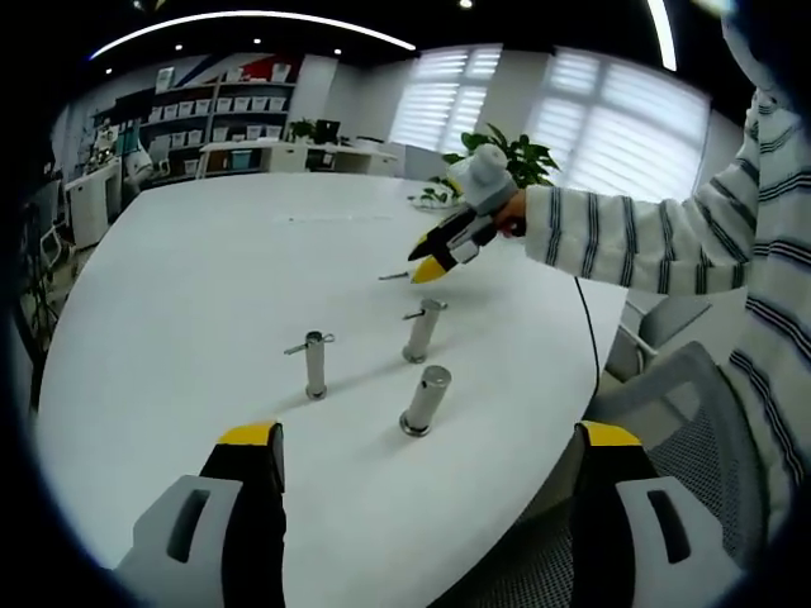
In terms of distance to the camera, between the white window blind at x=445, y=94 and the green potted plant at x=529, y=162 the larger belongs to the white window blind.
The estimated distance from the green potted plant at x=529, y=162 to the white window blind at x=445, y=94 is 3.11 m.
